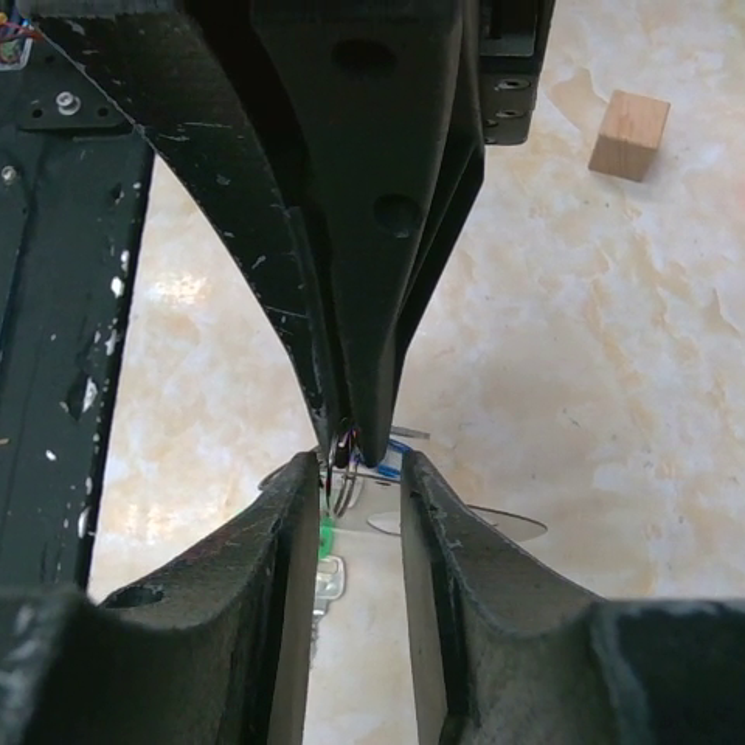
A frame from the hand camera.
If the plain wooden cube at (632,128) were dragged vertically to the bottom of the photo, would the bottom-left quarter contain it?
No.

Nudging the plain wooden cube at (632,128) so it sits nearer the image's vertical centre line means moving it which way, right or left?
Left.

